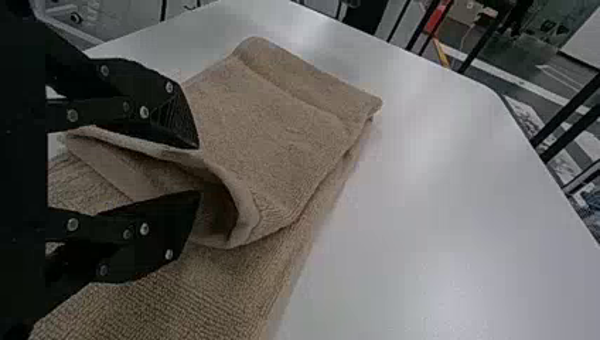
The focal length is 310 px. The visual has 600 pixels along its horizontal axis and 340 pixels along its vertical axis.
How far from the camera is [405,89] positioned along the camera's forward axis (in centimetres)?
50.5

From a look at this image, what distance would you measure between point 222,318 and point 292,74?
27.5 cm

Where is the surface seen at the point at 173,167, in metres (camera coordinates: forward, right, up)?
(0.209, -0.090, 0.001)

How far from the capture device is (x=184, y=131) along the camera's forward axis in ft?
0.554

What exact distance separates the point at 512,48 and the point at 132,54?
25.883ft

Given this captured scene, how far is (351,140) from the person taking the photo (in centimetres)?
29.8

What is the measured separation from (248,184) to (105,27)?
6.054 ft

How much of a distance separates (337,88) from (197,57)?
169 mm

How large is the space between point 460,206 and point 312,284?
0.198m

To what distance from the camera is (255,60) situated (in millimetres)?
350

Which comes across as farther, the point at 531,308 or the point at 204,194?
the point at 531,308

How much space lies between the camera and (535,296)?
254 millimetres

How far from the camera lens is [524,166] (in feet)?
1.441

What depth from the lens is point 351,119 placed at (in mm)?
321

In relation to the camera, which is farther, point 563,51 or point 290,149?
point 563,51

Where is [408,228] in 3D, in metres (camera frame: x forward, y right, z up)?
(0.264, 0.089, -0.052)

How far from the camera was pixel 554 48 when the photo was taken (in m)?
6.159

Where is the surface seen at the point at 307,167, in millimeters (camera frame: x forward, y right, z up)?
(251, 3, 1)

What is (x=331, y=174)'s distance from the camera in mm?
267

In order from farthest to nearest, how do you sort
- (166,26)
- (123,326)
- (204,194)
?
(166,26)
(204,194)
(123,326)

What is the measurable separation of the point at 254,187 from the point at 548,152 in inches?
90.70

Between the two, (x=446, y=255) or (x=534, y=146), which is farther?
(x=534, y=146)

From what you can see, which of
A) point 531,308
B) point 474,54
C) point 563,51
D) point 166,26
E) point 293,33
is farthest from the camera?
point 563,51
